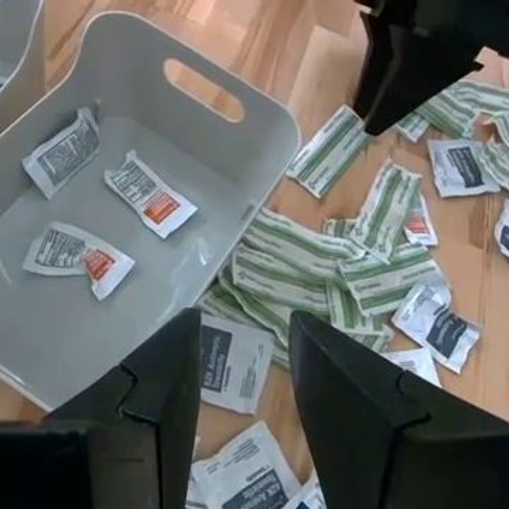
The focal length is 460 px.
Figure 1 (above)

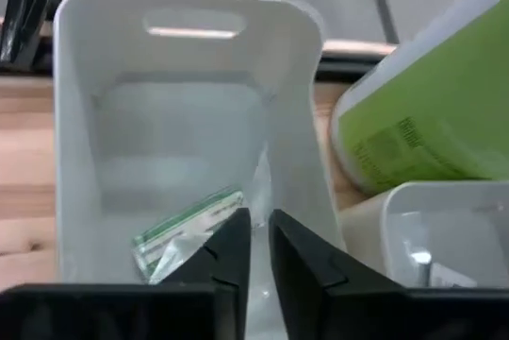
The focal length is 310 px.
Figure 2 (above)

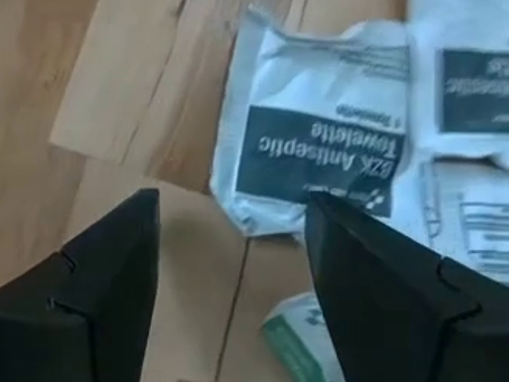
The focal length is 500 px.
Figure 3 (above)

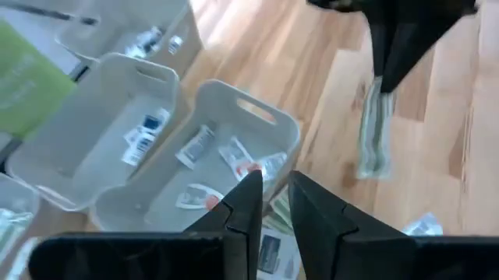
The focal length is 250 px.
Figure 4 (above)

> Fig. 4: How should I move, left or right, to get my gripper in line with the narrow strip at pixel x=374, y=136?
right
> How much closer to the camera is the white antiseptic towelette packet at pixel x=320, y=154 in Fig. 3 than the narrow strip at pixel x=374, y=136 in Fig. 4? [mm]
101 millimeters
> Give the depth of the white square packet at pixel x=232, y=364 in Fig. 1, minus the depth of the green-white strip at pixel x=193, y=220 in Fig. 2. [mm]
69 millimeters
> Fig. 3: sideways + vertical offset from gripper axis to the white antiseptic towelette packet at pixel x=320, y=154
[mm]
19 millimeters to the right / 13 millimeters up
